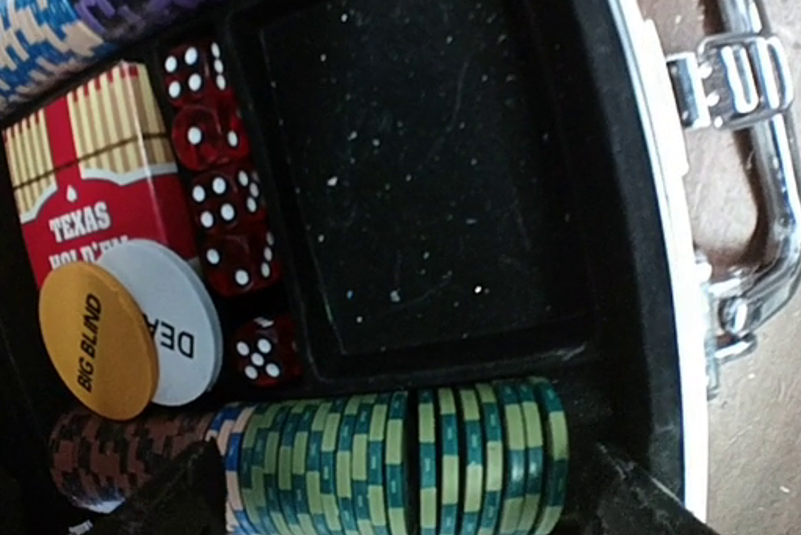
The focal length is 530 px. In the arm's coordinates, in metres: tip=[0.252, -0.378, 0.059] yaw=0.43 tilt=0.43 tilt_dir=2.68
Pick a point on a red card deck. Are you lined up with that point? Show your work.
Red card deck: pixel (93, 187)
Where the gripper would land: (414, 453)
Offset right in the image ≈ -0.094 m
Offset up in the image ≈ 0.053 m
Image right, in the arm's axes = (cos(yaw), sin(yaw)) = (cos(0.43), sin(0.43)) = (0.909, 0.417)
Image up, in the arm's axes = (-sin(yaw), cos(yaw)) = (-0.417, 0.909)
Move = offset right · image right + offset up · image up = -0.094 · (0.909, 0.417) + 0.053 · (-0.417, 0.909) = (-0.108, 0.009) m
New position = tip + move = (0.252, -0.378) + (-0.108, 0.009) = (0.144, -0.369) m
Distance to move = √((-0.108)² + 0.009²) = 0.108 m
Lined up (within 0.02 m)? 0.108 ≥ 0.02, so no
